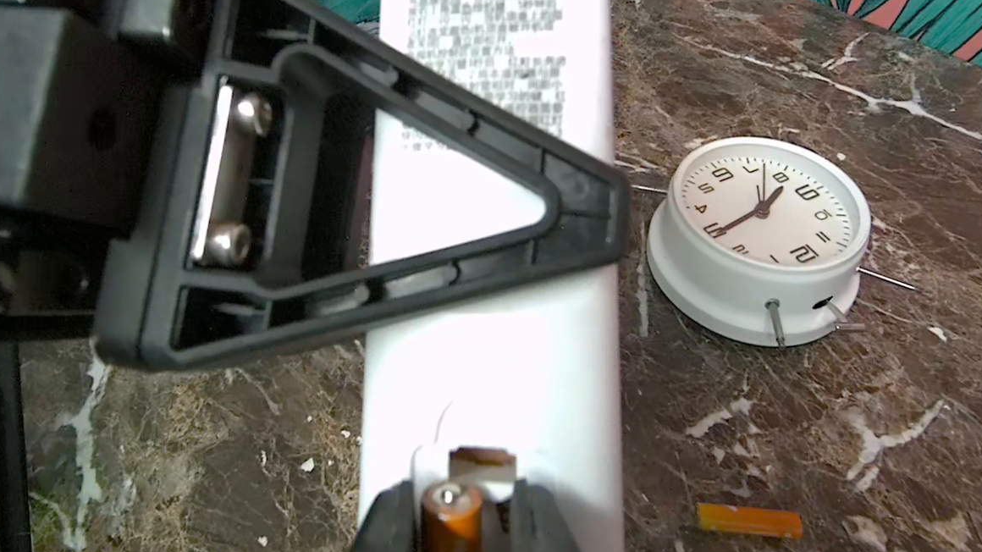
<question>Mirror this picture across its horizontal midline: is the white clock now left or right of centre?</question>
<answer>Right</answer>
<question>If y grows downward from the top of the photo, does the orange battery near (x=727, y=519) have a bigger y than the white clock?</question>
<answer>Yes</answer>
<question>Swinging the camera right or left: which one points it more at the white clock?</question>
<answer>Right</answer>
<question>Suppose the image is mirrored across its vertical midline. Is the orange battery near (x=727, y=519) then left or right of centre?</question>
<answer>Left</answer>
